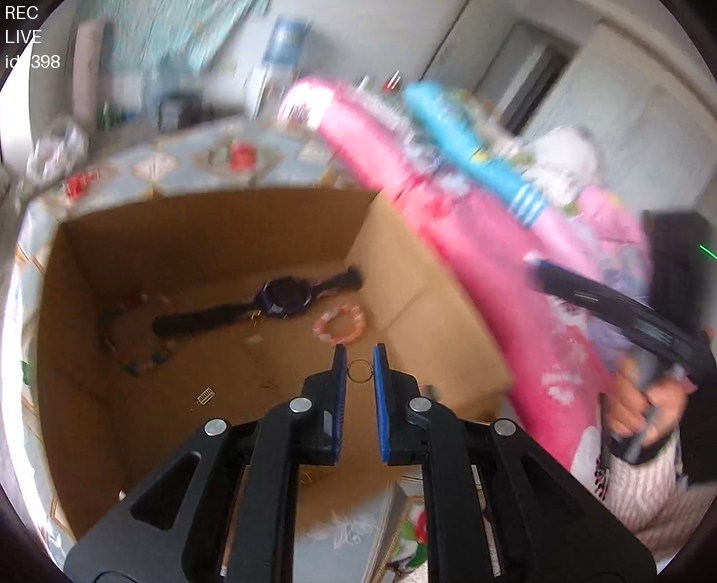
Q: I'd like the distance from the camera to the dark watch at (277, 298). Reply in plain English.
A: Along the camera's viewing axis, the dark watch at (277, 298) is 10.1 inches out.
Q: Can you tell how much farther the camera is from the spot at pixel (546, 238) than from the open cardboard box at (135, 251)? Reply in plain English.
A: Along the optical axis, the spot at pixel (546, 238) is offset behind the open cardboard box at (135, 251) by 15.7 inches.
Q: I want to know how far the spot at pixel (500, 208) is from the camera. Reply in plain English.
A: From where the picture was taken, the spot at pixel (500, 208) is about 23.9 inches away.
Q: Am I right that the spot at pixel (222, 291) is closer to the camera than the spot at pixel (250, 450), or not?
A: no
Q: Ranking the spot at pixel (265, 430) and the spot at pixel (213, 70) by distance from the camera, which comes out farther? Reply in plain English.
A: Checking the spot at pixel (265, 430) against the spot at pixel (213, 70), the farther from the camera turns out to be the spot at pixel (213, 70).
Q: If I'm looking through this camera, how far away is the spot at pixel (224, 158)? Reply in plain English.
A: Relative to the camera, the spot at pixel (224, 158) sits at a depth of 14.9 inches.
